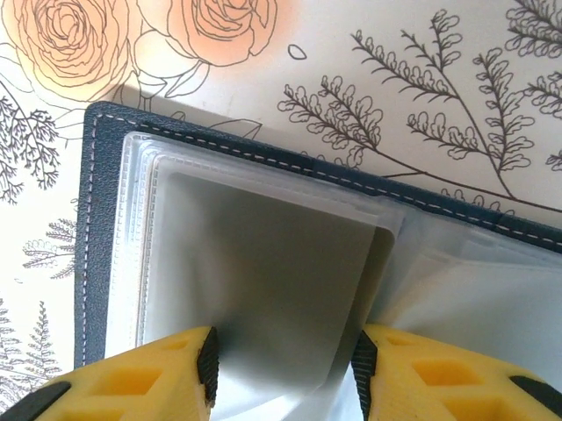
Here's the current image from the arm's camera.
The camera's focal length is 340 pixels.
Input: Which is further off, the spot at pixel column 330, row 218 or the spot at pixel column 73, row 310?
Output: spot at pixel column 73, row 310
Input: Which is further off, the spot at pixel column 522, row 124 or the spot at pixel column 18, row 164?
Output: spot at pixel column 18, row 164
Input: How far off is the spot at pixel column 240, row 66 from whoever took this picture, in centimetres? Round it. Number only.
Output: 8
Input: What is the true 3D distance from the spot at pixel column 147, row 31 to the spot at pixel column 18, row 164, in centimetres? Round it. Number only.
Output: 6
Input: For this image, determine the depth of the spot at pixel column 147, row 31. (Unit: centimetres) Round it. Number only.
Output: 8
Input: Depth reading at the spot at pixel column 359, row 277, in centimetres? Round it. Number only.
Output: 8
